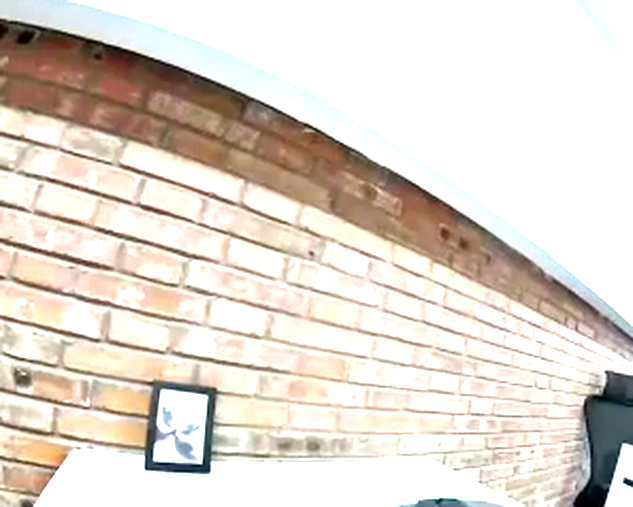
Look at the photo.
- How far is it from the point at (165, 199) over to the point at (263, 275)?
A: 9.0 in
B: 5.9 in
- A: 9.0 in
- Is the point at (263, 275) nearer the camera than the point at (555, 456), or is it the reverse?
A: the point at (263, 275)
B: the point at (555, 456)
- A: the point at (263, 275)
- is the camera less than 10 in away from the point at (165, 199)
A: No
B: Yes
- A: No
